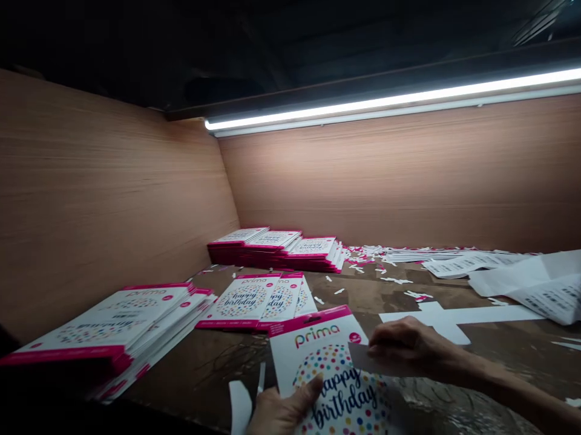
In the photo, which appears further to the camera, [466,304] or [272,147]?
[272,147]

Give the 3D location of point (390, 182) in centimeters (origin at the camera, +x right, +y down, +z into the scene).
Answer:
(33.0, -15.4, 59.7)

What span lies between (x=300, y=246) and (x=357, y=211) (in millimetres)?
266

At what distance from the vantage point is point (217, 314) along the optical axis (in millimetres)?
441

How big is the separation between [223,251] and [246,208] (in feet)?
0.82

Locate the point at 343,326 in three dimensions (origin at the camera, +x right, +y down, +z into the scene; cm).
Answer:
(8.4, 23.0, 29.6)

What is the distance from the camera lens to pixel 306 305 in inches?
17.13

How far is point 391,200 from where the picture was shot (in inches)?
24.65

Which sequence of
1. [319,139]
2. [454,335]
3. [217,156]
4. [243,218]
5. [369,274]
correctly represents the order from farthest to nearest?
1. [243,218]
2. [217,156]
3. [319,139]
4. [369,274]
5. [454,335]

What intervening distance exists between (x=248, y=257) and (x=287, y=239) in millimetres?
148

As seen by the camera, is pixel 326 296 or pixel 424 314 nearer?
pixel 424 314

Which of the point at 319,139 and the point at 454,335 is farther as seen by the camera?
the point at 319,139

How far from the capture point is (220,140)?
705mm

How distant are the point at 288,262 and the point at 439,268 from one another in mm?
441

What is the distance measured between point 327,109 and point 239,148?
335 millimetres

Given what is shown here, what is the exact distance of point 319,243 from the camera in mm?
666

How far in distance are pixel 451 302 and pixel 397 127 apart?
2.006ft

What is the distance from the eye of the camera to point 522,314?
1.086 feet

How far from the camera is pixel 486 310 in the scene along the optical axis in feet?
1.16

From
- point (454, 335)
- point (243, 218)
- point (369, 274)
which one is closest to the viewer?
point (454, 335)

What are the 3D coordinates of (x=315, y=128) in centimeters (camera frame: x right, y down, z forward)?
(7.8, -36.6, 58.2)

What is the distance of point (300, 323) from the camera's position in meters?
0.30

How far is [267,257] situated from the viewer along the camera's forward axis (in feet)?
2.02
